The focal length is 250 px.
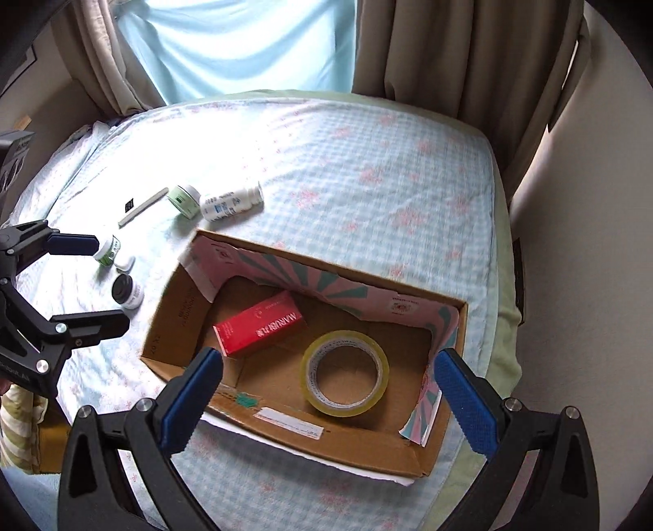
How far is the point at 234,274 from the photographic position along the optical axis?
0.342m

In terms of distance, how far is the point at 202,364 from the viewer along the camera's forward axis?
8.9cm

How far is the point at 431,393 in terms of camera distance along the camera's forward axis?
21.9cm

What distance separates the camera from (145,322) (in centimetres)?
33.6

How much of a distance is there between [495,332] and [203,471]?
449mm

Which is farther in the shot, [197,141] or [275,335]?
[197,141]

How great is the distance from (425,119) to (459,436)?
0.628 meters

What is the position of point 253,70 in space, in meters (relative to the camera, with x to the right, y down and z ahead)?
(-0.301, -0.852, 0.724)

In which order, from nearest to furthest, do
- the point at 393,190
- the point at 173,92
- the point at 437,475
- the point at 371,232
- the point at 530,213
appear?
the point at 437,475 < the point at 371,232 < the point at 393,190 < the point at 530,213 < the point at 173,92

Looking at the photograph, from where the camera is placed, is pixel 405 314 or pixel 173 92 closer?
pixel 405 314

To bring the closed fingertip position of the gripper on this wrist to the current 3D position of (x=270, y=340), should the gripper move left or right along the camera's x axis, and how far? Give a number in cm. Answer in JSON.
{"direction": "left", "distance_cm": 6.9}

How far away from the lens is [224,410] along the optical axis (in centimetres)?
19.5

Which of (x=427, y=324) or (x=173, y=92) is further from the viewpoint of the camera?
(x=173, y=92)

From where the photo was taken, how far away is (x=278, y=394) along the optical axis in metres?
0.282

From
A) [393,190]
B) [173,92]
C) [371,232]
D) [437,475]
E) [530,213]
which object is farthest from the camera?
[173,92]

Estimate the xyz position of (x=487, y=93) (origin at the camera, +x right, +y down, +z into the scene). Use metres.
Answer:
(0.438, -0.509, 0.435)

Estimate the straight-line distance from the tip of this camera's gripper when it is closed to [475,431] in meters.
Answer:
0.084

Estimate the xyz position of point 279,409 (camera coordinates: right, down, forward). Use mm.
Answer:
(-52, 141, 243)

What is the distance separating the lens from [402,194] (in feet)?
1.292

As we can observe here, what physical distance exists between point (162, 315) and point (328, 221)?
0.270 m

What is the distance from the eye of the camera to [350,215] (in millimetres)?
381

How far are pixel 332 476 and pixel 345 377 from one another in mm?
131

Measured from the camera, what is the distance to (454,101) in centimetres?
50.6

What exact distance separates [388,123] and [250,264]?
45.3 centimetres

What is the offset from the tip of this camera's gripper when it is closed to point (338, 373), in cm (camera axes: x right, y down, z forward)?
(1.2, 7.7, 15.8)

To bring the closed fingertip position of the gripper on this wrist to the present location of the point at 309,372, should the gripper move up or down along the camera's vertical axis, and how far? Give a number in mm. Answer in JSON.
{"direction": "down", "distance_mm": 65}

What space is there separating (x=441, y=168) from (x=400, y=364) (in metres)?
0.372
